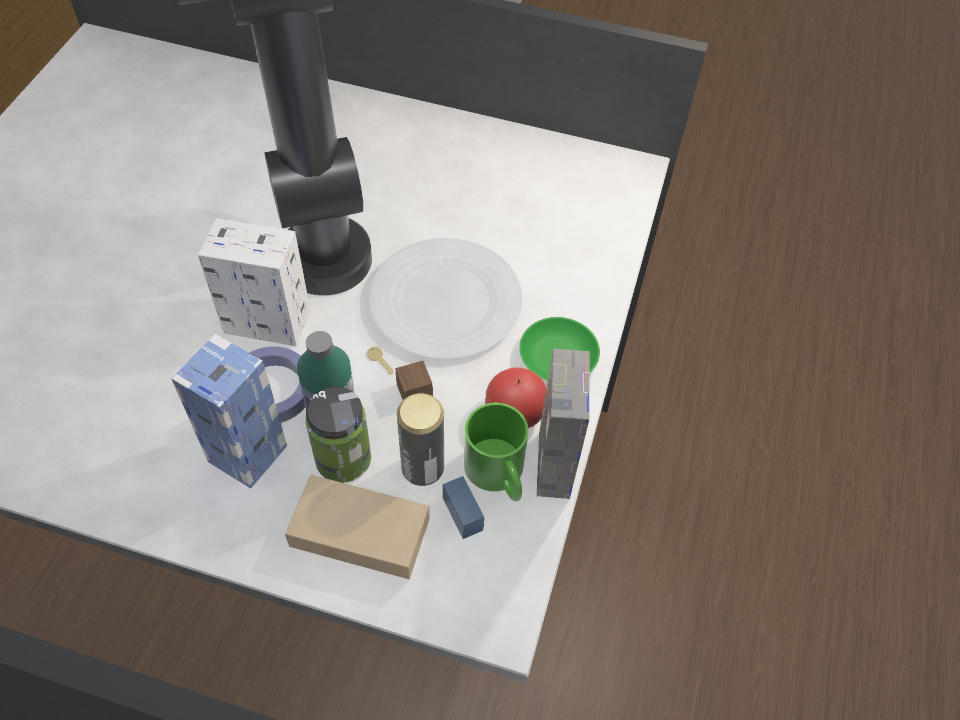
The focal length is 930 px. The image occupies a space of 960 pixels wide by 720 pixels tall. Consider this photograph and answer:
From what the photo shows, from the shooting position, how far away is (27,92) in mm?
1515

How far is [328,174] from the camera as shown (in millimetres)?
1156

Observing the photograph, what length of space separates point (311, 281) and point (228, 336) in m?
0.133

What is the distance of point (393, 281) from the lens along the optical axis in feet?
4.265

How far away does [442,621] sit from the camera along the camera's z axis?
3.407 ft

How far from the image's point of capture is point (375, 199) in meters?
1.402

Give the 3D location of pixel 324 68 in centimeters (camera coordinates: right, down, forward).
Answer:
(-18.3, -34.3, 109.2)

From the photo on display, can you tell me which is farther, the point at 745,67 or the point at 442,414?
the point at 745,67

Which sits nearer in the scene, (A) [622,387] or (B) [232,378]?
(B) [232,378]

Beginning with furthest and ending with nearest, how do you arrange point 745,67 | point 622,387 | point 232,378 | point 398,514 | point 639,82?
point 745,67 > point 622,387 > point 639,82 > point 398,514 > point 232,378

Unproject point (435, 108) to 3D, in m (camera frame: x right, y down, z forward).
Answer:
(-0.073, -0.412, 1.522)

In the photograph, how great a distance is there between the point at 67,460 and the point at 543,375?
603 mm

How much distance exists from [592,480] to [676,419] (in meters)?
0.255

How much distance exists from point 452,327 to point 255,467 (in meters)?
0.328

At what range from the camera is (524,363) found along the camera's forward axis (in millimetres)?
1215

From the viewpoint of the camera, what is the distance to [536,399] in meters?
1.133

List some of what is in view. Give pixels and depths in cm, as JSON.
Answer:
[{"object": "jar", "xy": [338, 434], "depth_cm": 103.6}, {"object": "mug", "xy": [496, 438], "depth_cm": 116.7}]

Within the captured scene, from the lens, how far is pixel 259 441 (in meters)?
1.085
